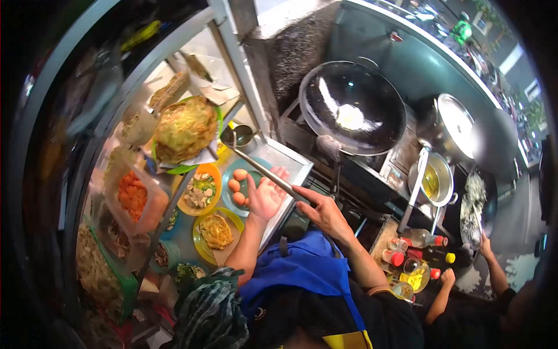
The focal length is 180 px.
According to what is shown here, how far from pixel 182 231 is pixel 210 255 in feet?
0.507

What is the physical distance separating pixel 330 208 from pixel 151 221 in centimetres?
42.0

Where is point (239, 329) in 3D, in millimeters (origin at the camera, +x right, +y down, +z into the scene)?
(-54, 193, 165)

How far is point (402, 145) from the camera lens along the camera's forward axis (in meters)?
0.680

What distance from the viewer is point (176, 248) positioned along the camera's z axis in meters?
0.621

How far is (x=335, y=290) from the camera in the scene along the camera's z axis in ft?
0.806

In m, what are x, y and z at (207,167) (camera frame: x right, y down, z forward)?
(-0.296, -0.048, 0.671)

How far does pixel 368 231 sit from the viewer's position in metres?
0.880

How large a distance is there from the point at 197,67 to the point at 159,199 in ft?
1.165

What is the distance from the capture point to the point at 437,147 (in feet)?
1.877

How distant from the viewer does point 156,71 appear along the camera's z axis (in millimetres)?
384

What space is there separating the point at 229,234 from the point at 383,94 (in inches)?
35.02

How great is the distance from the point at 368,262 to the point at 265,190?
333 millimetres

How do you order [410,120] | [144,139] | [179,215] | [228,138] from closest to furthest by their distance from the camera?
[144,139] < [228,138] < [179,215] < [410,120]

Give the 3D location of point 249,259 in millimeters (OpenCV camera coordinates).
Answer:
(-84, 204, 421)

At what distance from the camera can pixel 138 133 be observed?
0.363 meters

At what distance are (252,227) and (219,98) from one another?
1.106ft

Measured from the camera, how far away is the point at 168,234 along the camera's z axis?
62.6 centimetres

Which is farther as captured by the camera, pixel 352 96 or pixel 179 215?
pixel 352 96

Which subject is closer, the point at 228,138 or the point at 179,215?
the point at 228,138

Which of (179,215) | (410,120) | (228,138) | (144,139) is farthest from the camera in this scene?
(410,120)

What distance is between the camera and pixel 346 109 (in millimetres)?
751
